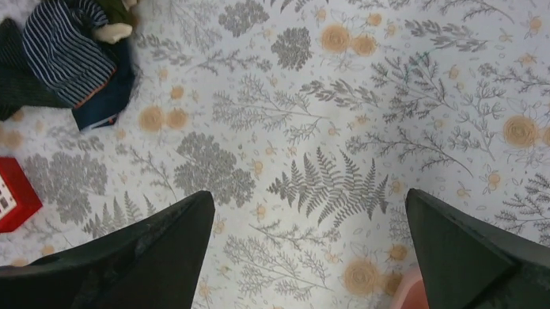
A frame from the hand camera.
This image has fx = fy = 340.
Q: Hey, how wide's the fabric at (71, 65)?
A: 4.7 inches
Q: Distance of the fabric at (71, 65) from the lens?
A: 17.5 inches
